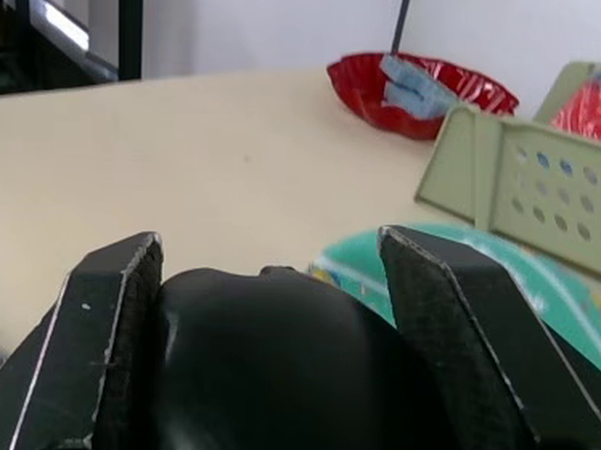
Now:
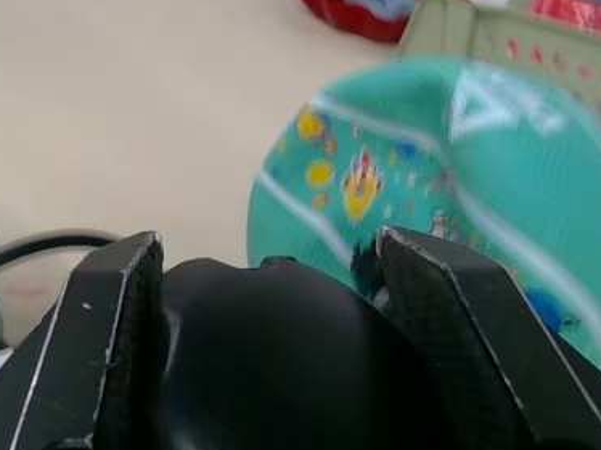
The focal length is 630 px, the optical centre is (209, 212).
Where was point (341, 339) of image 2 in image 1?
on the gripper
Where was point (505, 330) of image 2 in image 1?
on the gripper
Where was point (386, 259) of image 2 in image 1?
on the gripper
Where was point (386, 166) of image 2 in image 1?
hidden
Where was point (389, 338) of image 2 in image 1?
on the gripper
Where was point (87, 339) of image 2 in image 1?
on the gripper
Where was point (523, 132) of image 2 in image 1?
hidden
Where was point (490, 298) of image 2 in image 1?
on the gripper
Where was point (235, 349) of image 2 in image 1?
on the gripper
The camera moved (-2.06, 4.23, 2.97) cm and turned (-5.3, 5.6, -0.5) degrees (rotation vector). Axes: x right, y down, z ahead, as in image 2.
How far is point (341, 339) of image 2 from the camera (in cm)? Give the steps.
Same point in image 1: it moves with the camera, so can't triangulate
Depth by eye ≈ 7.5 cm
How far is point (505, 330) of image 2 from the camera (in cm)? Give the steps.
Same point in image 1: it moves with the camera, so can't triangulate
Depth by eye ≈ 6.4 cm
